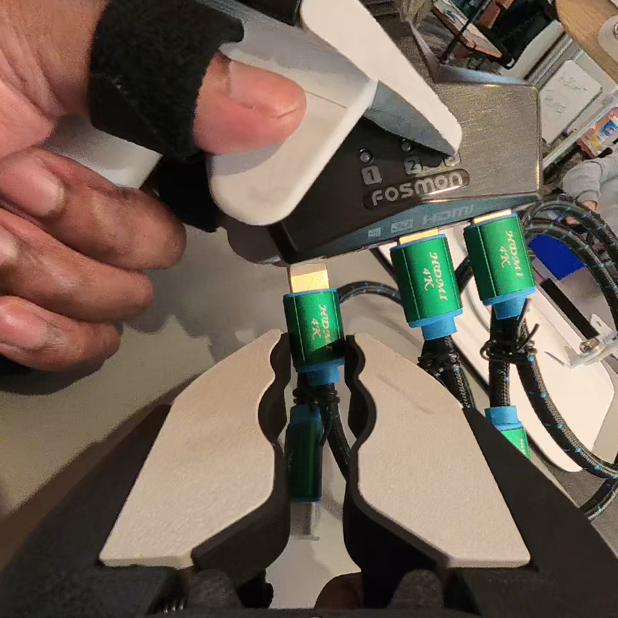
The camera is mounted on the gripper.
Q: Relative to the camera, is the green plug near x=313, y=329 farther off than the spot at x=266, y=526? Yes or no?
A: Yes
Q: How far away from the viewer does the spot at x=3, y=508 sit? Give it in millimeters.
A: 119 mm
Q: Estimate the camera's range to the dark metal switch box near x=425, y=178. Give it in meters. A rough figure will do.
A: 0.13 m
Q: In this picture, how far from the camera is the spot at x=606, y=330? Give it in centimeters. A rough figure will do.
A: 154 cm
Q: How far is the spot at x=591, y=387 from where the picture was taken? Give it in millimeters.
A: 325 mm
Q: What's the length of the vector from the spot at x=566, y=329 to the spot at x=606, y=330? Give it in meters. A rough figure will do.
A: 1.49 m
